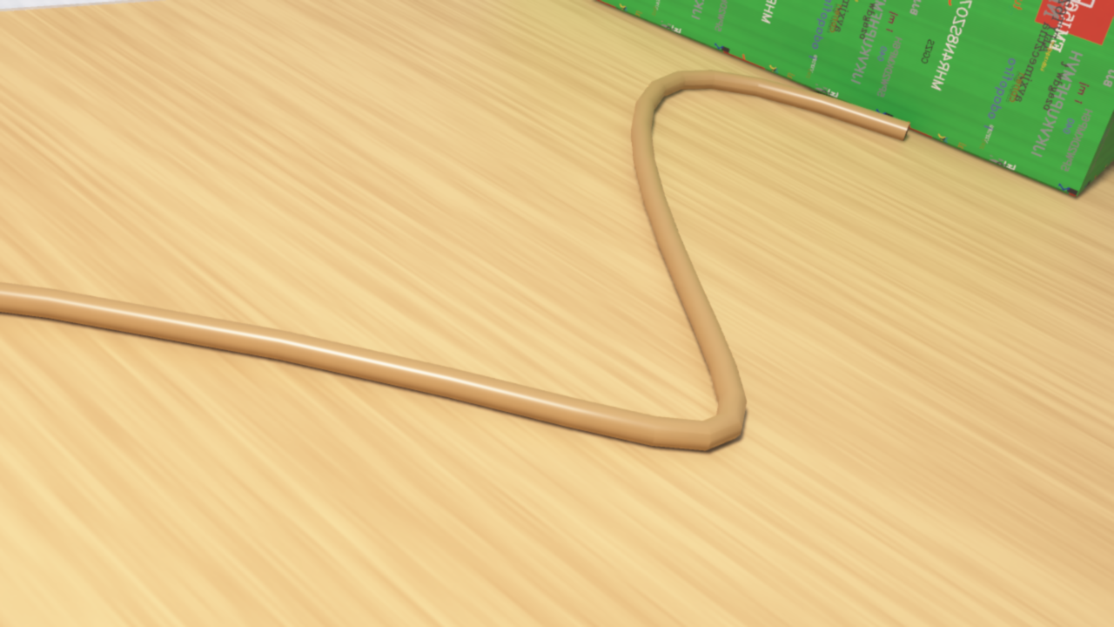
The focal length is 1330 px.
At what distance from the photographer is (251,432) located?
0.744ft

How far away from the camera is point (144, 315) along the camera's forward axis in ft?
0.792

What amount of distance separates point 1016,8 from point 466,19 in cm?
15.9

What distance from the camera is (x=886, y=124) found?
381mm

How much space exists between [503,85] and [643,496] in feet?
0.559

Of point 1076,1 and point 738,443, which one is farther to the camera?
point 1076,1

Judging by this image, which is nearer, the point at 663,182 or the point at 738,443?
the point at 738,443

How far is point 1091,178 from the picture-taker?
0.375m

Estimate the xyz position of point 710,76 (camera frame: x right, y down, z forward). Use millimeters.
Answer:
(45, -69, 388)

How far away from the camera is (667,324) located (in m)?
0.278

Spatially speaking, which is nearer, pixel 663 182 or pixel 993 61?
pixel 663 182

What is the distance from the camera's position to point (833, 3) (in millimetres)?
389

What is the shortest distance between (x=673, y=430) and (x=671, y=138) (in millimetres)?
136

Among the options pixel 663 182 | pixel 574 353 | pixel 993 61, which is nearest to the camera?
pixel 574 353

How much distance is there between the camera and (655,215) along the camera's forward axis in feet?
1.013

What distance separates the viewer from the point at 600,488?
23.0 cm

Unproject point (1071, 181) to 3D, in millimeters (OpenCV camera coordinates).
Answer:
(141, -36, 366)

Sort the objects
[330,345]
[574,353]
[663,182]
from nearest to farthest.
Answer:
[330,345]
[574,353]
[663,182]

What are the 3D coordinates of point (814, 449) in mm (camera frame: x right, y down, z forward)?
(48, 25, 250)

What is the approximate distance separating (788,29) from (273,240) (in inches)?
7.47

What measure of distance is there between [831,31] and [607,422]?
198mm

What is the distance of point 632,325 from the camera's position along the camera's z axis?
276 millimetres

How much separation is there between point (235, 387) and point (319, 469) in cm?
2.6
